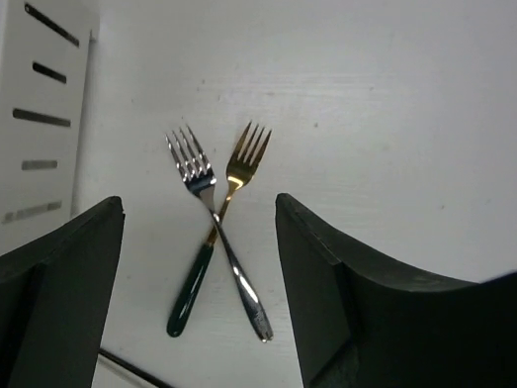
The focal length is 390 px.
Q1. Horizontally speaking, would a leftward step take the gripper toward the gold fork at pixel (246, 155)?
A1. no

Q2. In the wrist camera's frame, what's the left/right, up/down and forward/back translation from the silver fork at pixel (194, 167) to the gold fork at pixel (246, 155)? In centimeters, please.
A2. 4.4 centimeters right / 1.0 centimeters up / 0.2 centimeters back

